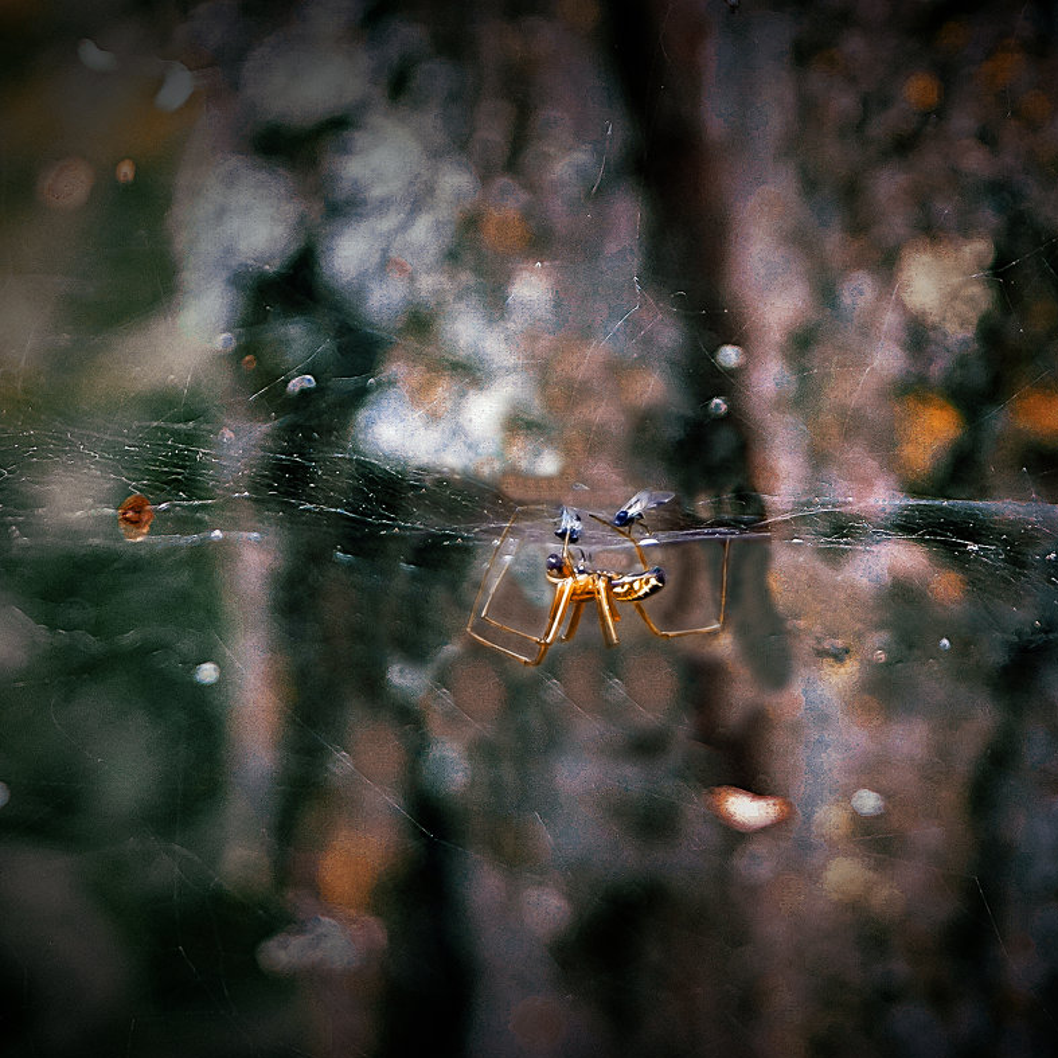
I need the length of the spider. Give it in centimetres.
1.3 cm
